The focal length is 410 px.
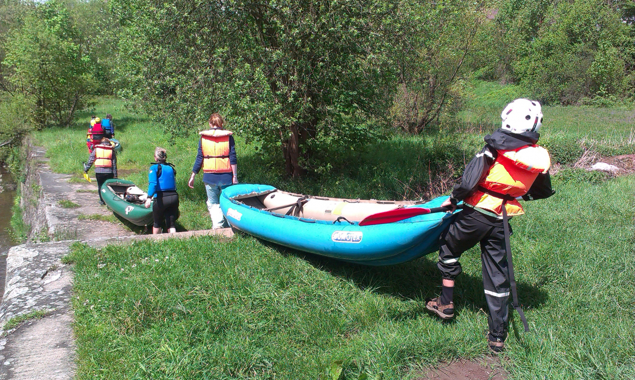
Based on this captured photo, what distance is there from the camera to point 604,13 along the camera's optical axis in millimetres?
27859

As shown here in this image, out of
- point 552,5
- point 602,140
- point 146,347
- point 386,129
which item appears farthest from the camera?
point 552,5

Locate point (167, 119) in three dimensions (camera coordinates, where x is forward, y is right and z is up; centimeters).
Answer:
(730, -268, 126)

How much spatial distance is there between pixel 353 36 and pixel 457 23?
7189mm

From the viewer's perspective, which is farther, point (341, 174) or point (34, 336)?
point (341, 174)

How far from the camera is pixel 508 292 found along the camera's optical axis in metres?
3.24

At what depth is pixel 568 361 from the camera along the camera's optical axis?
117 inches

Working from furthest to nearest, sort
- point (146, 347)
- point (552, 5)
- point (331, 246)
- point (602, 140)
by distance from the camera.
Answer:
point (552, 5) → point (602, 140) → point (331, 246) → point (146, 347)

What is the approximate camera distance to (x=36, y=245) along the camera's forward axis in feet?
15.9

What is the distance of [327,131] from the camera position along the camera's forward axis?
816 centimetres

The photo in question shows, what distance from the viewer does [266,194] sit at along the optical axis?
20.5 ft

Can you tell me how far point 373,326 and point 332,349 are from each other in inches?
19.7

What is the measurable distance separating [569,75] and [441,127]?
18.2 meters

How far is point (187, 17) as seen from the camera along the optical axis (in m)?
6.89

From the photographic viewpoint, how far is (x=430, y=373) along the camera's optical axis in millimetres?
3039

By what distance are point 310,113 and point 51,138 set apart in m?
14.2

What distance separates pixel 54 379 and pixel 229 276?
1690 mm

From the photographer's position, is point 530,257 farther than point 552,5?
No

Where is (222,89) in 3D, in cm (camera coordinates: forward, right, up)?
(671, -157, 166)

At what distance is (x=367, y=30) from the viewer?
22.5 ft

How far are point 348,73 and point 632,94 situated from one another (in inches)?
1020

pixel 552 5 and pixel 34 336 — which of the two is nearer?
pixel 34 336

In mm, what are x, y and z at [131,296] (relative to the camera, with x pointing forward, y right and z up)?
(3732, -1699, -971)
